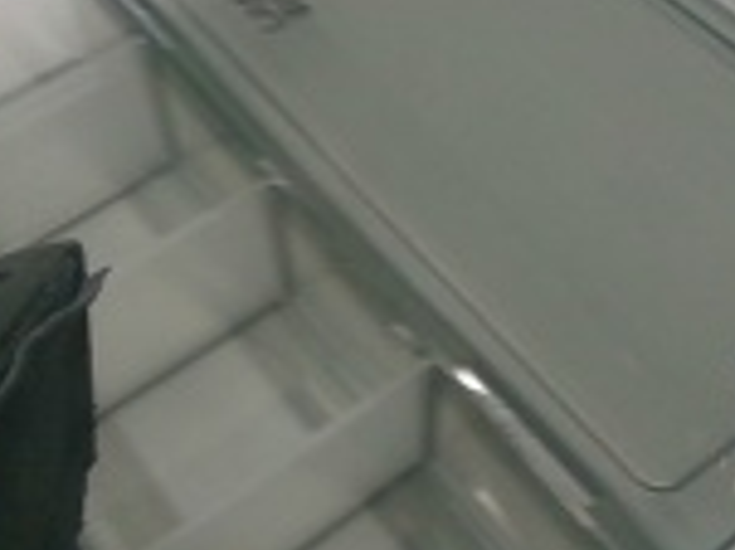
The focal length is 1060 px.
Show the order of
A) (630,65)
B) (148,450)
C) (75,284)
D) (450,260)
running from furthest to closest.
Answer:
(630,65) > (450,260) > (148,450) > (75,284)

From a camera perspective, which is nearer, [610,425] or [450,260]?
[610,425]

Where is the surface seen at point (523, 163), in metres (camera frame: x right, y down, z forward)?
(0.037, -0.027, 0.253)

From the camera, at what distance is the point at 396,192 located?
248mm

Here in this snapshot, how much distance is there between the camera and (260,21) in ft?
0.923

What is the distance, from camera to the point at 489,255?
23.8 centimetres

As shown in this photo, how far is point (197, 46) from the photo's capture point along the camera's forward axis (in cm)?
27.7

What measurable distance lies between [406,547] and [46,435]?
0.132 meters

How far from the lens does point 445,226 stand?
0.797 ft

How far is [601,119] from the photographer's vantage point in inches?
10.21

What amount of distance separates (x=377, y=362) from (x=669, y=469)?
0.062 metres

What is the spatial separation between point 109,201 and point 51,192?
0.057 ft

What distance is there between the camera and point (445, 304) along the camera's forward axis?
0.231 m

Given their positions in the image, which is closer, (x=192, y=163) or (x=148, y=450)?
(x=148, y=450)

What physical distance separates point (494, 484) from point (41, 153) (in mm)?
117

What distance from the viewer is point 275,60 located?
10.74 inches

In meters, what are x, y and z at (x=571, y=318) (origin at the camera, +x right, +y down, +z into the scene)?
(0.044, 0.009, 0.229)

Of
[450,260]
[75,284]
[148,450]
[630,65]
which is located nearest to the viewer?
[75,284]

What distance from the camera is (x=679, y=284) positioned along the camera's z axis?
0.233 metres

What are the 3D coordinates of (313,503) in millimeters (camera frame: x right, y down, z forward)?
(-10, 41, 190)

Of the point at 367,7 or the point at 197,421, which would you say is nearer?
the point at 197,421

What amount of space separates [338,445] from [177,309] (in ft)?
0.163
